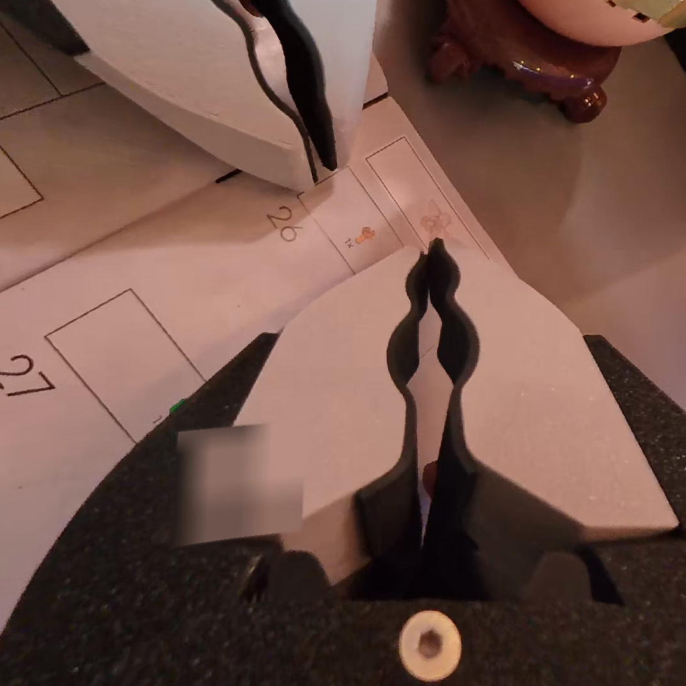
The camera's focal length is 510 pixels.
pixel (58, 109) distance from pixel (37, 270) (millimeters)	36
pixel (529, 336) range from camera (millimeters)	90
closer: pixel (58, 545) or pixel (40, 306)	pixel (58, 545)
pixel (58, 109) or pixel (32, 12) nearer camera	pixel (32, 12)
